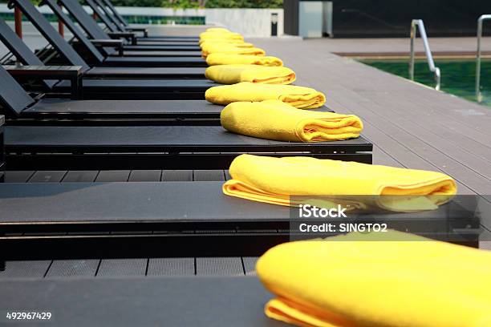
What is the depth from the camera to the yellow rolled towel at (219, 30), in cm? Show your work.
Edge pixels: (205, 30), (230, 31)
Physical size across the view ≈ 27.3 cm
Size in pixels = √((230 - 205)² + (31 - 30)²) = 25 px
Focal length ≈ 830 px
Depth = focal length · physical size / size in pixels = 830 · 27.3 / 25 = 906.4 cm
